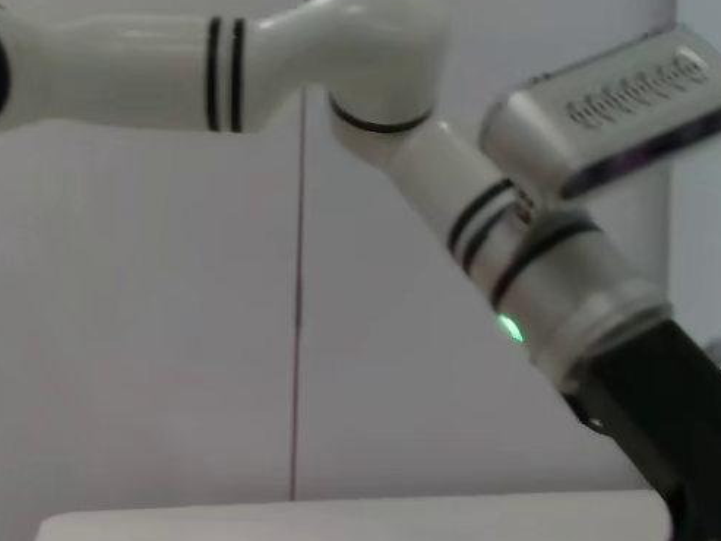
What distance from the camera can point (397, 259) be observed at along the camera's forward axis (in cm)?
78.7

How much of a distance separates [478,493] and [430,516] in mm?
96

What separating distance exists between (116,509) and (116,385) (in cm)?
10.4

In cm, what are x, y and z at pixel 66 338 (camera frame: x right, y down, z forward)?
(-24.1, 5.6, 72.4)

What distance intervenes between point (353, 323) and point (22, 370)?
0.911 ft

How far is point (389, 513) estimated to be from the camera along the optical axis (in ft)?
2.472

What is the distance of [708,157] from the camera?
795 millimetres

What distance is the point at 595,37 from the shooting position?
0.820m

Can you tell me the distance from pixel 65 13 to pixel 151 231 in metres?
0.186

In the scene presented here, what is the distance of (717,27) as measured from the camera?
78.5 centimetres

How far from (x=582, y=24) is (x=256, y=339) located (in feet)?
1.351

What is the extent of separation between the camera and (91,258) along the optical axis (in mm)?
723

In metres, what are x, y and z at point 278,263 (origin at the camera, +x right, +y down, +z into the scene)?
(-0.071, -0.006, 0.765)

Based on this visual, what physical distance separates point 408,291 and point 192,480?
0.817ft

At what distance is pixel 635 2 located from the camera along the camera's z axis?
827 millimetres

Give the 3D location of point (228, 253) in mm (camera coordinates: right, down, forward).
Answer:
(-113, -14, 753)

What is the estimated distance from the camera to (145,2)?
70.9 centimetres

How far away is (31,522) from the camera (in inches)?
28.72
